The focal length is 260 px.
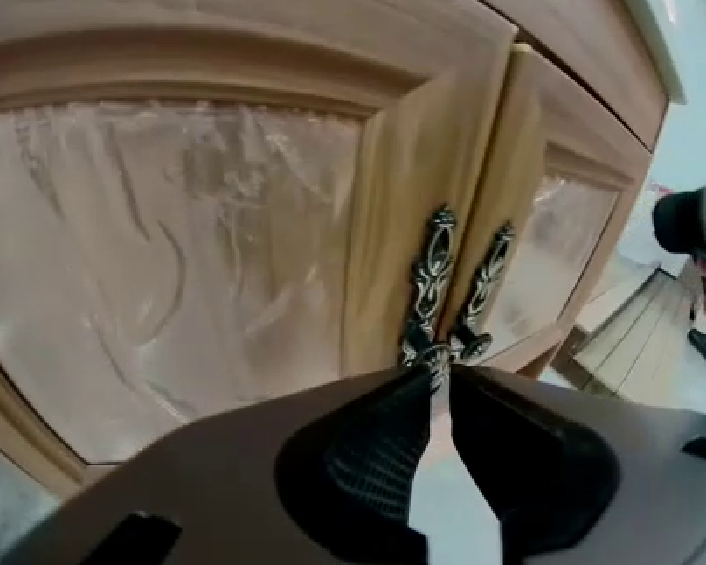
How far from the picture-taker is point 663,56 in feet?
0.214

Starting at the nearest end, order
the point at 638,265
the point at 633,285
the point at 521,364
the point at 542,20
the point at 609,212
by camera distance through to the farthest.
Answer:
1. the point at 542,20
2. the point at 609,212
3. the point at 521,364
4. the point at 633,285
5. the point at 638,265

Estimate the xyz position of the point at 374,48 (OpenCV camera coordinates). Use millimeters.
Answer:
(2, -69, 61)

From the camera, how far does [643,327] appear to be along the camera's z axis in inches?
28.28

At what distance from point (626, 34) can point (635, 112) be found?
7.9 cm

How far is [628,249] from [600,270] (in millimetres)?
1705

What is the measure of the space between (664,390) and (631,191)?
2.936 feet

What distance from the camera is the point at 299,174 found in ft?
0.288

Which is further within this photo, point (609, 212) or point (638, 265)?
point (638, 265)

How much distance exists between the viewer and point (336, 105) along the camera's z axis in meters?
0.070

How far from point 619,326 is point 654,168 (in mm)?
1874

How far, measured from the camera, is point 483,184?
3.95 inches

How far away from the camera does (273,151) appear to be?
7.5 cm

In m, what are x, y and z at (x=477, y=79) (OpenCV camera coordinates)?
(0.042, -0.075, 0.072)

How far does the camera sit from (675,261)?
3.670 ft

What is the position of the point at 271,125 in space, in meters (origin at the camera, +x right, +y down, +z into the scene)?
(-0.027, -0.045, 0.073)

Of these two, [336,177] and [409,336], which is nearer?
[336,177]

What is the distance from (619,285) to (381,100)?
1391 mm

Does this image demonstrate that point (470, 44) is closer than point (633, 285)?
Yes

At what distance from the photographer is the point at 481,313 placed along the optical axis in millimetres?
152

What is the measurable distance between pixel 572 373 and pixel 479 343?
2.746 ft

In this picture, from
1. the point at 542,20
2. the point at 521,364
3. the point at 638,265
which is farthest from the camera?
the point at 638,265

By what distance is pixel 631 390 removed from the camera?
0.508 metres
